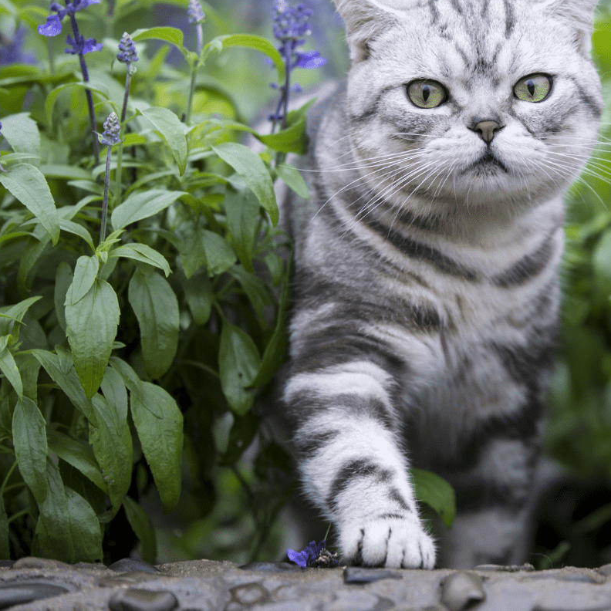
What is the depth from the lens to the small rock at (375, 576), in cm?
173.8
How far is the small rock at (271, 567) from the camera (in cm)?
177.0
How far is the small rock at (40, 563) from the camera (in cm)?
174.9
